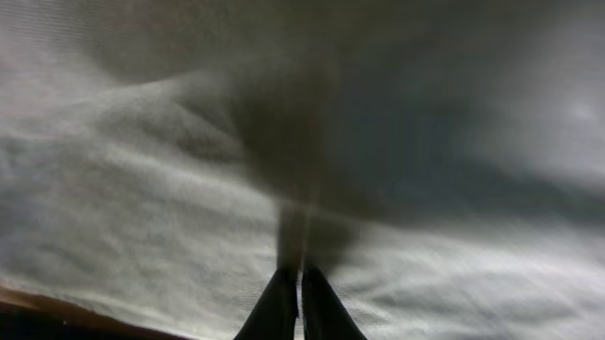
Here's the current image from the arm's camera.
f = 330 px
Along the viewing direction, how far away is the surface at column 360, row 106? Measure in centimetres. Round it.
about 8 cm
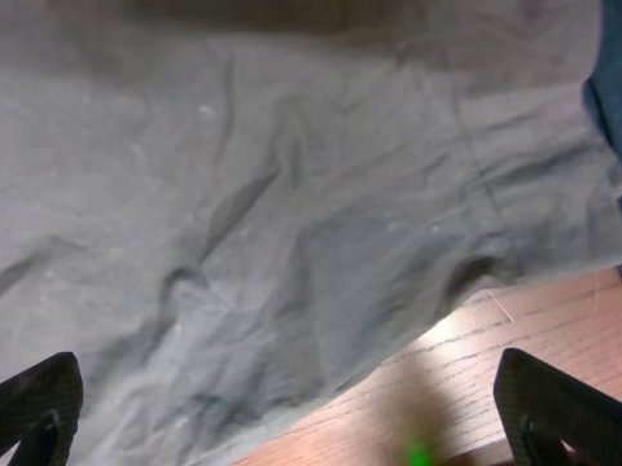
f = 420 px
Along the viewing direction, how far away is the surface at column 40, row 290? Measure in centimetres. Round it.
about 24 cm
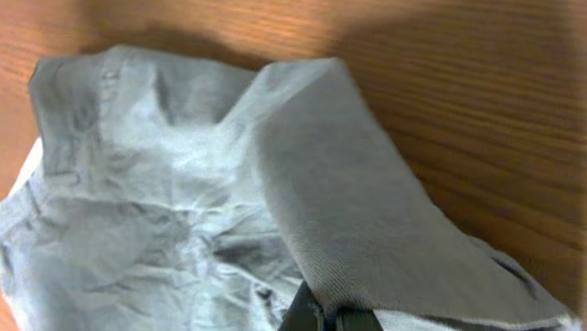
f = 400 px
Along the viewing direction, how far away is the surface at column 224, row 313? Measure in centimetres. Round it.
about 36 cm
